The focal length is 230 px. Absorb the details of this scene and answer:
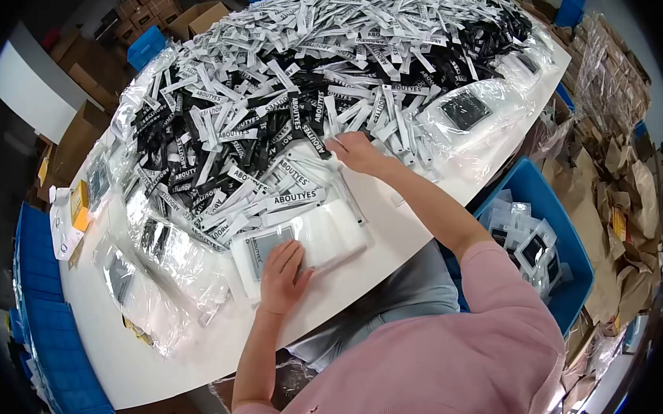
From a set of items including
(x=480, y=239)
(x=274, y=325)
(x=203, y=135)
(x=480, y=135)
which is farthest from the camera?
(x=203, y=135)

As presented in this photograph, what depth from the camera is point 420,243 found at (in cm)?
43.2

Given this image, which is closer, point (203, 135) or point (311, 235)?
point (311, 235)

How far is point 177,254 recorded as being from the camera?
418 millimetres

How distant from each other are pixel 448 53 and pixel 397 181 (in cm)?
39.4

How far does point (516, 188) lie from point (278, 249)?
0.835 m

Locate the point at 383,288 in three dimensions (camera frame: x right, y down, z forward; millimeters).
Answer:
(134, 211, 566)

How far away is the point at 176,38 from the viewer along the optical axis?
155.0cm

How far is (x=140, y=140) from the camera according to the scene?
458 millimetres

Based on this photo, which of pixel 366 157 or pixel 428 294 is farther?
pixel 428 294

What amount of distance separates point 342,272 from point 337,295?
46 mm

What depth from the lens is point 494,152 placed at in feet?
1.402

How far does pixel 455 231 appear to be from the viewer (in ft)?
1.090

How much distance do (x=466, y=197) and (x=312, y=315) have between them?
15.58 inches

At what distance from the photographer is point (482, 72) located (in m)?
0.445

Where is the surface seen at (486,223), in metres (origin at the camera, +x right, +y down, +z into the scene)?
(0.531, 0.060, 0.670)

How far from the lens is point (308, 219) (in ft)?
1.421

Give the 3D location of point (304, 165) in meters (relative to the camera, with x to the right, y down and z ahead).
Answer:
(-0.058, -0.090, 0.499)

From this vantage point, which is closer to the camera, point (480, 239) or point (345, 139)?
point (480, 239)

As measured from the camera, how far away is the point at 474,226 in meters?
0.312

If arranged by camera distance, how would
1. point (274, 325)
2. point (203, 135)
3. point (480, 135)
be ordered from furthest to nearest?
point (203, 135), point (480, 135), point (274, 325)

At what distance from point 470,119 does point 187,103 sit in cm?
72.1

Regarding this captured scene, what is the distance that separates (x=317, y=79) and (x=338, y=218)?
36.2cm
